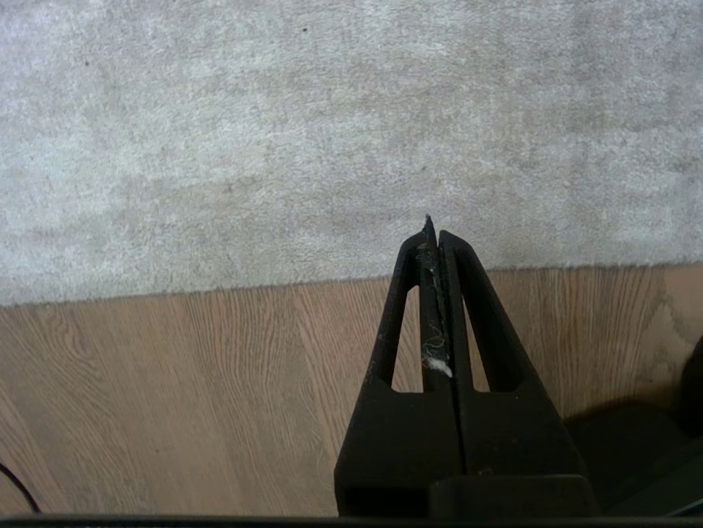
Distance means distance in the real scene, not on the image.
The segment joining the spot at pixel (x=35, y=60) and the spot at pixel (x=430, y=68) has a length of 354 mm.
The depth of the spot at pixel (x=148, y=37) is 433 mm.
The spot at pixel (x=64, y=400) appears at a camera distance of 645 mm.
